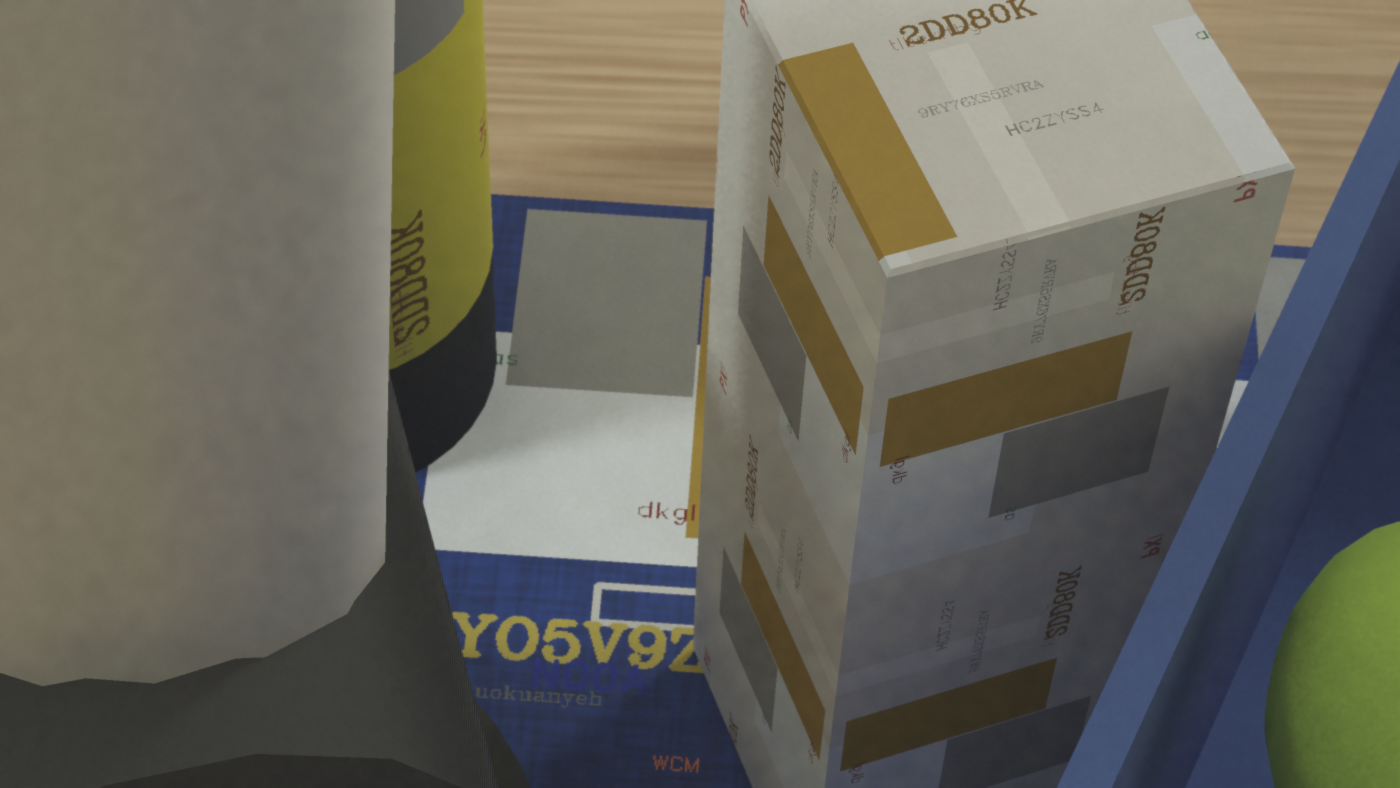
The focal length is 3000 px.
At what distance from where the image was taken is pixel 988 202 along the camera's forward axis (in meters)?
0.44

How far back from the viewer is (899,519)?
1.606 ft

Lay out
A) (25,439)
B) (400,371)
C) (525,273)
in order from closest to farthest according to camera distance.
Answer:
(25,439)
(400,371)
(525,273)

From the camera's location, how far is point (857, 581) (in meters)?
0.50

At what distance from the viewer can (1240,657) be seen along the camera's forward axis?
627 mm

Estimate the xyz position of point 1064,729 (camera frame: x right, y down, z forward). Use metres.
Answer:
(0.069, 0.064, 0.570)

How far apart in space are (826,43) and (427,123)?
5.34 inches

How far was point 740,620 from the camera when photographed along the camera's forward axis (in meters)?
0.58

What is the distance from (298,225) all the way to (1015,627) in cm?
19.9

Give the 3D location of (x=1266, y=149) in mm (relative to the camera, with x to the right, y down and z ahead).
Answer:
(85, -37, 452)

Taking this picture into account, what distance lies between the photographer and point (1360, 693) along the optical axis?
439mm

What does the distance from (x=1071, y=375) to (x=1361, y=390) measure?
8.90 inches

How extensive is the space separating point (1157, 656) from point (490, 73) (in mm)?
341

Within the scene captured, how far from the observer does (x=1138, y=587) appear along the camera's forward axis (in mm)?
537

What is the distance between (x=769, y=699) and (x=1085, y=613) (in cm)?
7.2

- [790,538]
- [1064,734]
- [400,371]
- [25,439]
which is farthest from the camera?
[400,371]

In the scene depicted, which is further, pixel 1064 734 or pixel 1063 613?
pixel 1064 734

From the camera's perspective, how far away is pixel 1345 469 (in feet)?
2.19

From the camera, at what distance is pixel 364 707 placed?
44.5 centimetres

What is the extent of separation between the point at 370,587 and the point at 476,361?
193 mm

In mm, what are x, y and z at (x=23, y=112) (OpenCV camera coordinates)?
(-77, -32, 343)

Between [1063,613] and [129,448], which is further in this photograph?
[1063,613]
